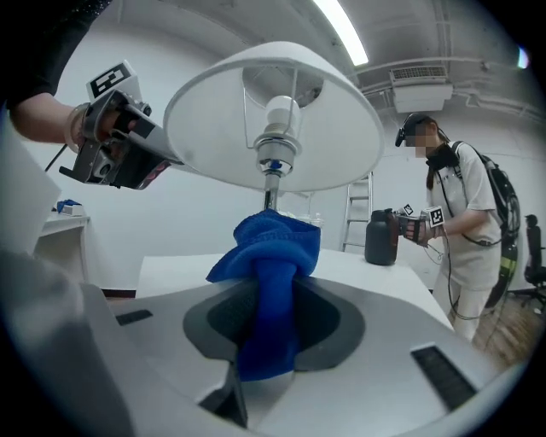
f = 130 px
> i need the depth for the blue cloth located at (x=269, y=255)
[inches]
3.6 inches.
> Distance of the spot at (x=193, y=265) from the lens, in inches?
11.6 inches.
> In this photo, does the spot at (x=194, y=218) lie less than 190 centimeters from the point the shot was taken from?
Yes.
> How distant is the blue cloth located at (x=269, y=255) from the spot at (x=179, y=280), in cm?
24.4 centimeters.
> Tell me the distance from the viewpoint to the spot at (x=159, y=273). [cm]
21.0 centimeters.
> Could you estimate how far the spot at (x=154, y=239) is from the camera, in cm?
96.7 centimeters.
